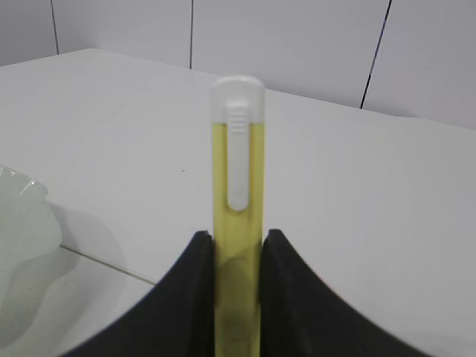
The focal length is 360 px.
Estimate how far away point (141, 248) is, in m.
0.331
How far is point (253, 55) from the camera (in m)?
0.815
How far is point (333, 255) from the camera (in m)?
0.348
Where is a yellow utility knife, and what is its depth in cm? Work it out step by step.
Location: (236, 96)
Edge pixels: (213, 216), (262, 216)
Size in the image = 262 - 213 = 49 px
True size ≈ 1.4 cm
Depth = focal length · true size / size in the image = 360 · 1.4 / 49 = 10.3 cm
